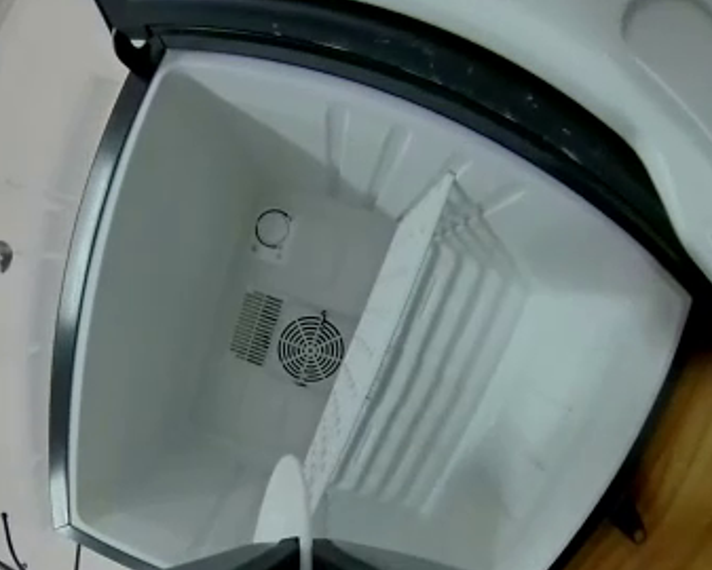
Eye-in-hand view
Q1. is the surface at [265, 336] behind the surface at [144, 121] depth-wise
1: No
2: Yes
A1. 2

Q2. Where along the depth axis is the surface at [387, 385], counting from the camera?
1: 763 mm
2: 444 mm
A2. 2

Q3. distance camera the surface at [486, 359]
1: 458 mm
2: 955 mm
3: 1990 mm
A3. 1

Q4. is the surface at [467, 150] closer than 600 mm to the camera
1: No
2: Yes
A4. 2

Q5. Please report the distance between the lens and the surface at [579, 425].
1: 659 mm
2: 195 mm
3: 293 mm
4: 439 mm
A5. 3

Q6. How far is the surface at [216, 292] from me, looking through this camera?
1: 395 mm
2: 688 mm
3: 227 mm
A6. 1

